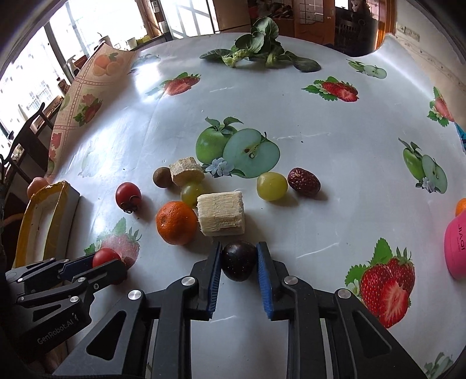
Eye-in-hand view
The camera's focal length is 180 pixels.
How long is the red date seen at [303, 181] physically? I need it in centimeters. I make the red date seen at [303, 181] about 3.0 cm.
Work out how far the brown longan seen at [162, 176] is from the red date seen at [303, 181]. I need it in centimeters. Estimated: 13.2 cm.
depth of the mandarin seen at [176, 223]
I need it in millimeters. Close to 129 mm.
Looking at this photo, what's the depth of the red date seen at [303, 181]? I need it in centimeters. Roughly 14.1 cm from the viewpoint.
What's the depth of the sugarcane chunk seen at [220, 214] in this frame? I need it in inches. Approximately 4.9 in.
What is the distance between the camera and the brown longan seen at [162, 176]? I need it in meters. Roughly 0.167 m.
